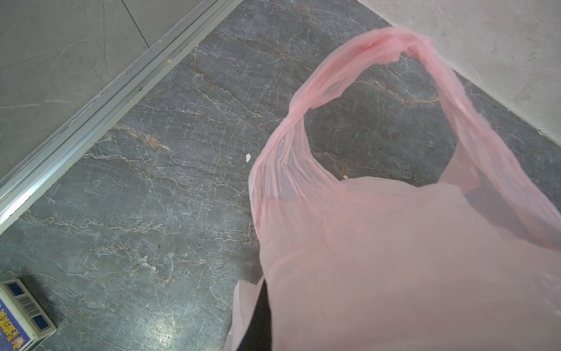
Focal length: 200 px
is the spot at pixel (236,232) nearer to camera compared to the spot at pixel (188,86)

Yes.

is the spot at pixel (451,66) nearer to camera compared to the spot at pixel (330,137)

No.

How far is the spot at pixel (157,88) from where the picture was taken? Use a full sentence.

By my estimate, the spot at pixel (157,88) is 25.2 cm from the camera.

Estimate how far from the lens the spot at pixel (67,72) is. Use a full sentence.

The spot at pixel (67,72) sits 24.2 cm from the camera.

